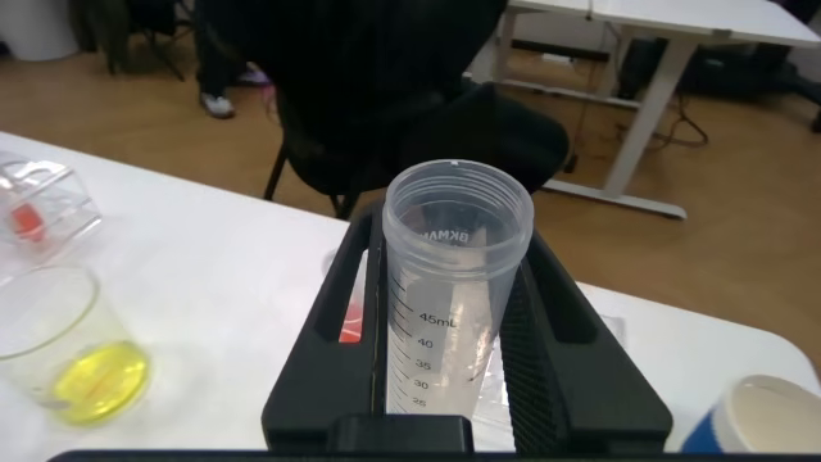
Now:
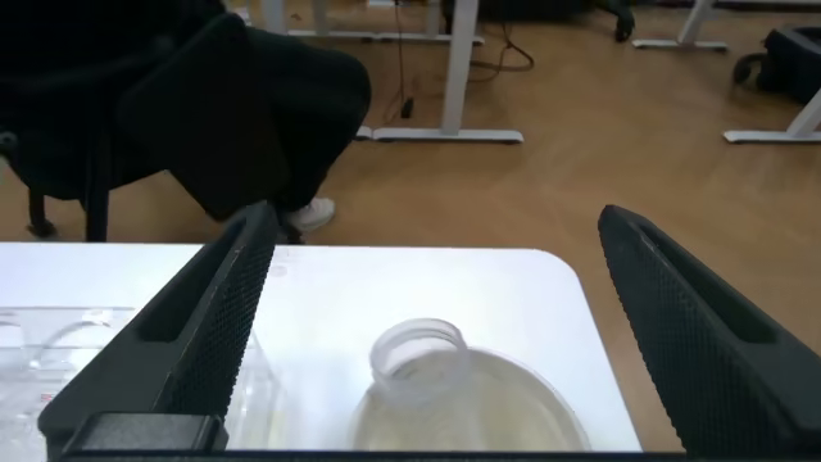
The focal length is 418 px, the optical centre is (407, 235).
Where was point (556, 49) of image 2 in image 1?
[734, 130]
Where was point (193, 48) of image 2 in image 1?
[459, 106]
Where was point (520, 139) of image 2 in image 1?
[682, 216]
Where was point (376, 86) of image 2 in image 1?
hidden
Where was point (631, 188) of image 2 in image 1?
[804, 292]
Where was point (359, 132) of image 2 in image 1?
hidden
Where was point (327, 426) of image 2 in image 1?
hidden
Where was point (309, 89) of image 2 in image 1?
[521, 144]
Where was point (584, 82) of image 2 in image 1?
[763, 170]
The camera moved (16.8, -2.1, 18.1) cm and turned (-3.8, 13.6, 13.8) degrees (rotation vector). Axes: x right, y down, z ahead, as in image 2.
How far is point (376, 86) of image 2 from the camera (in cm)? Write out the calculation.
Same point in image 1: hidden, so can't triangulate
Depth ≈ 190.1 cm
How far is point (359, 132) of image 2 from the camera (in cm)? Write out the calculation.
Same point in image 1: hidden, so can't triangulate
Depth ≈ 162.7 cm
